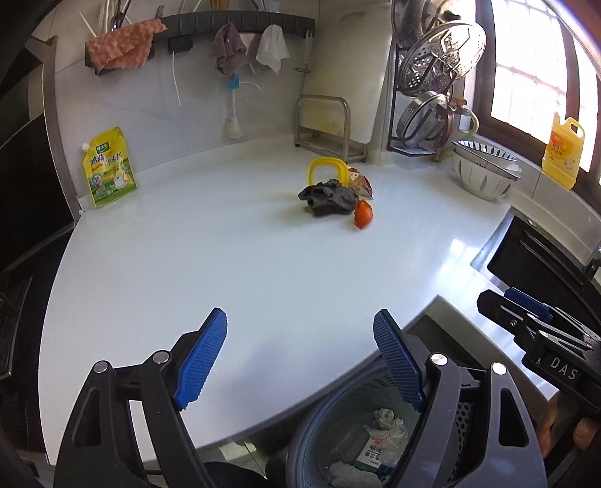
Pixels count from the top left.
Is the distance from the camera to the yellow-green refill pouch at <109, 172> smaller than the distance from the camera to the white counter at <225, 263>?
No
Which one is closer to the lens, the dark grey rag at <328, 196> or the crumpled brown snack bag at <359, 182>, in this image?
The dark grey rag
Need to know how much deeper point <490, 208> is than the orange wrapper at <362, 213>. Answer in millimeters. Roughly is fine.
95 mm
